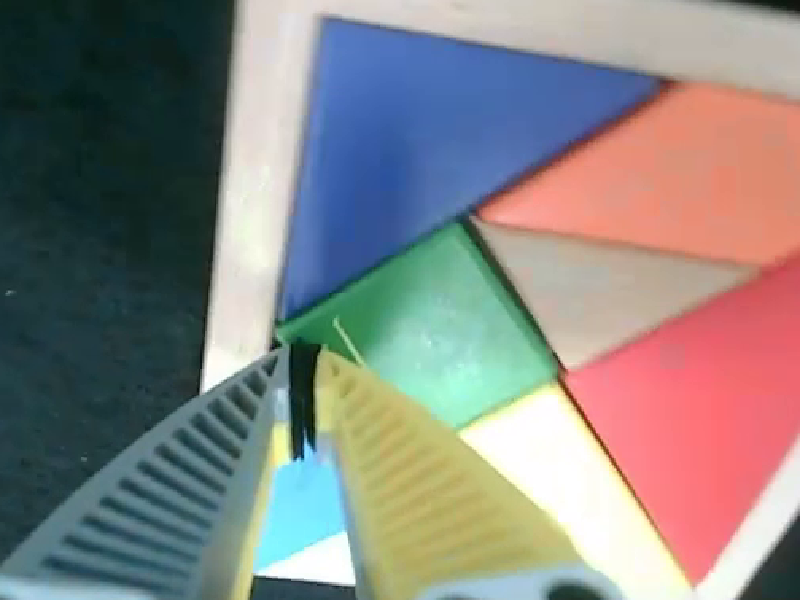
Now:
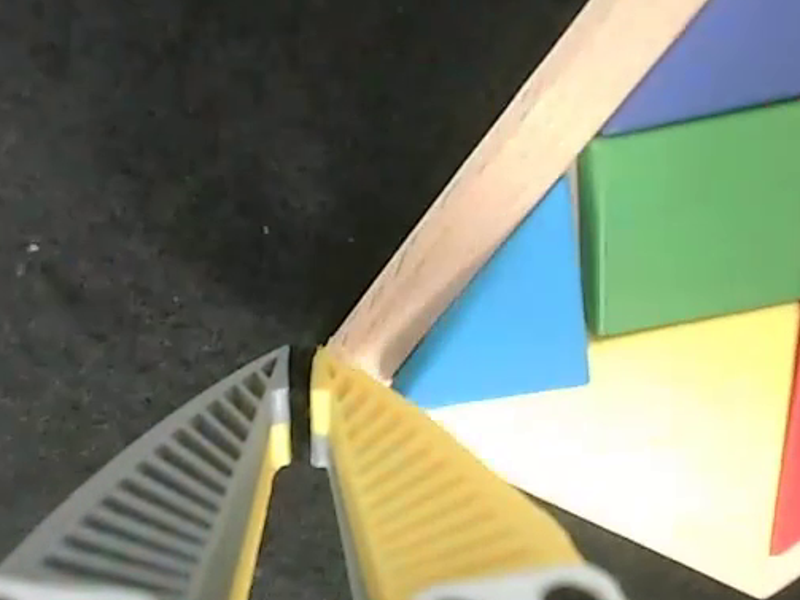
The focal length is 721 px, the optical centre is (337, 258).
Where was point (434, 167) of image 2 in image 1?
[181, 377]
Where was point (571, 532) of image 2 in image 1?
out of view
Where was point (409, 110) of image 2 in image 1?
[132, 349]
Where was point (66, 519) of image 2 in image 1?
on the gripper
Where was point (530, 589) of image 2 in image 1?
on the gripper
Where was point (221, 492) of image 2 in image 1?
on the gripper
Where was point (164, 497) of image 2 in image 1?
on the gripper
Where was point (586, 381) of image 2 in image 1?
hidden
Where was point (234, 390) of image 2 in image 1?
on the gripper
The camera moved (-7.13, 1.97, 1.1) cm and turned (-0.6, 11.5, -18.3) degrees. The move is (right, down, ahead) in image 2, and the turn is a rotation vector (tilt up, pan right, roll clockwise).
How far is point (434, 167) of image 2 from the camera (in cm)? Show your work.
In image 1: (181, 377)
Lens distortion: small
With the camera's turn undone = (181, 377) rotated by (0.6, -11.5, 18.3) degrees = (-8, 295)
Parallax in x = -8 - 434 = -442 px
Pixels from centre = -8 - 337 = -345 px
Depth = (focal length * move right - pixels from centre * move ahead) / parallax = (721 * (-7.13) - (-345) * 1.1) / (-442) = (-5140.73 - (-379.5)) / (-442) = -4761.23 / (-442) = 10.8 cm
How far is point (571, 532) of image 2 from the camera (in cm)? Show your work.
In image 1: out of view, so can't triangulate
Depth ≈ 15.6 cm
